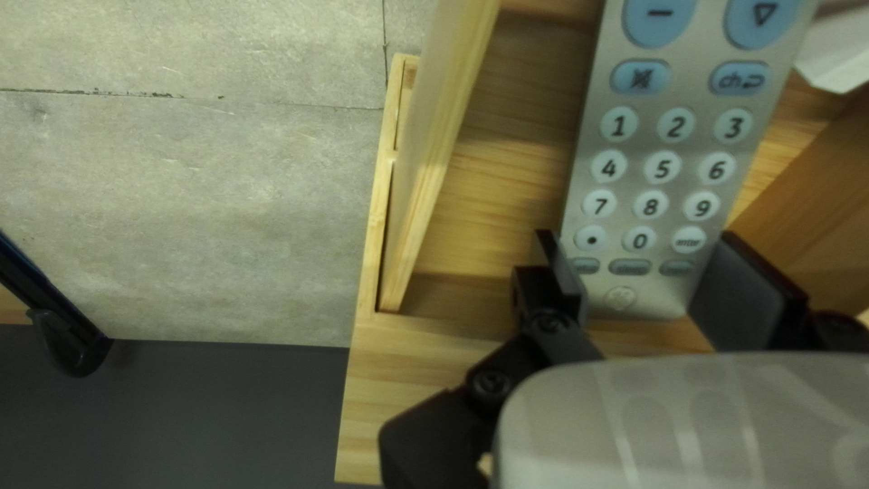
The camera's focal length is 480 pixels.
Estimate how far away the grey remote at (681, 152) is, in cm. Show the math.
Actual size: about 4.8 cm
Opposite edges: (578, 131), (749, 167)
Size in the image = sqrt((749 - 578)^2 + (167 - 131)^2) = 175 px
Distance from the camera = focal length * actual size / size in the image = 480 * 4.8 / 175 = 13.2 cm
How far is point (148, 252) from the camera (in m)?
0.392
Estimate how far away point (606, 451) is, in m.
0.068
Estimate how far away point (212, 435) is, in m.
0.487
